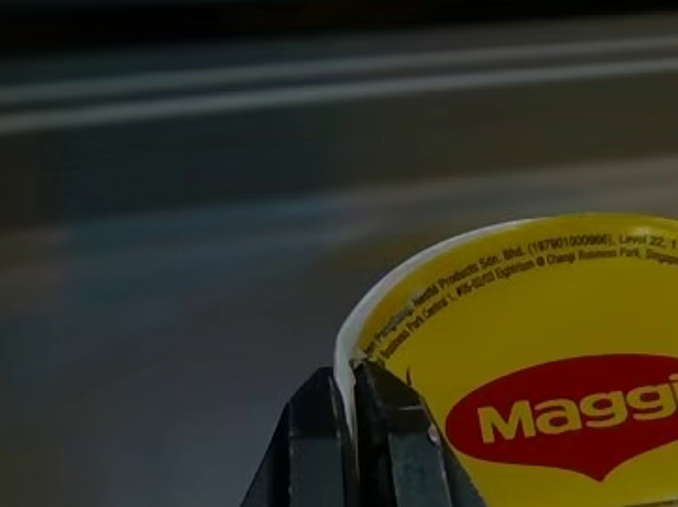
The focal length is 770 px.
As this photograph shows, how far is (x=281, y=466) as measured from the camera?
8.1cm

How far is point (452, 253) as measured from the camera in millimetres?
129

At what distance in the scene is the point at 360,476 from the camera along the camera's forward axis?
85 mm

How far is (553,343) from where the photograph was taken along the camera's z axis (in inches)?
5.18

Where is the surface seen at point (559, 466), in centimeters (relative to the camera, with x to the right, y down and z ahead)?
(3.6, 3.5, 12.2)

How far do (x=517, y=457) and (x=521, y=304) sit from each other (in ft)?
0.087

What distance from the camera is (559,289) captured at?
13.3 centimetres

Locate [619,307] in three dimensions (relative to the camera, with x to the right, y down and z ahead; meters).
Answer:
(0.049, 0.010, 0.134)

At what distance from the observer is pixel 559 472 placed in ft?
0.397

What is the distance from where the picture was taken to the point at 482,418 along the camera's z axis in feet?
0.414

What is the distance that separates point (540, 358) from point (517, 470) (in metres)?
0.020

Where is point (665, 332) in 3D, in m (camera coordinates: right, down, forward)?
(0.057, 0.014, 0.134)

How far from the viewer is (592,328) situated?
133 mm

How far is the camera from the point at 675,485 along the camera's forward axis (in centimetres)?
11.9
